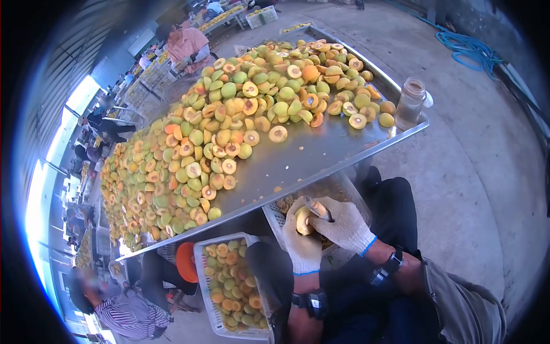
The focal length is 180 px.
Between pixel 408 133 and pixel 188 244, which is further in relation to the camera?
pixel 188 244

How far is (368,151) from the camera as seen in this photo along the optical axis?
494mm

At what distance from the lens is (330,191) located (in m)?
0.897

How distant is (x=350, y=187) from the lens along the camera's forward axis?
0.677 metres

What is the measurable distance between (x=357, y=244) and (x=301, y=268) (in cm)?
12.6

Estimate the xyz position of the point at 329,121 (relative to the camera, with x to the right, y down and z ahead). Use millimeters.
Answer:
(149, -219, 656)

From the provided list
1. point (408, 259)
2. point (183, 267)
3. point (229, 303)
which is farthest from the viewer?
point (183, 267)

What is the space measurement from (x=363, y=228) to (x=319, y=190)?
600 millimetres

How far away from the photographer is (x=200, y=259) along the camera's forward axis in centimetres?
75.1

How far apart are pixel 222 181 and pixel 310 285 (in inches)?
19.33

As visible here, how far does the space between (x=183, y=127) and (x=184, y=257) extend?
2.520ft

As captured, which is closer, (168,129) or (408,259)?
(408,259)

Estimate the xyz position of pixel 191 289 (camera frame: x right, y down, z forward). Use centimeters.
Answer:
(-73.3, 81.8, 94.6)

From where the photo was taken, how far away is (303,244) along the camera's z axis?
34.2cm

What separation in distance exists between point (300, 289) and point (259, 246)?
233 millimetres

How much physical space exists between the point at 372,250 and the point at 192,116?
2.432 feet

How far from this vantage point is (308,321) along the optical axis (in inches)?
11.89

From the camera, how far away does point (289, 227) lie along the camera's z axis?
352 millimetres

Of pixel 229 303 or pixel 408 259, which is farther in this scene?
pixel 229 303

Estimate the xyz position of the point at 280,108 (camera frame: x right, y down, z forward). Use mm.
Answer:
(-39, -256, 623)

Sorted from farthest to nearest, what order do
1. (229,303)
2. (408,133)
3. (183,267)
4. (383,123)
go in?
(183,267), (229,303), (383,123), (408,133)

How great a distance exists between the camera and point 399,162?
0.910 meters

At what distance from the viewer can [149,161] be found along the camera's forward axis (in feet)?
2.089
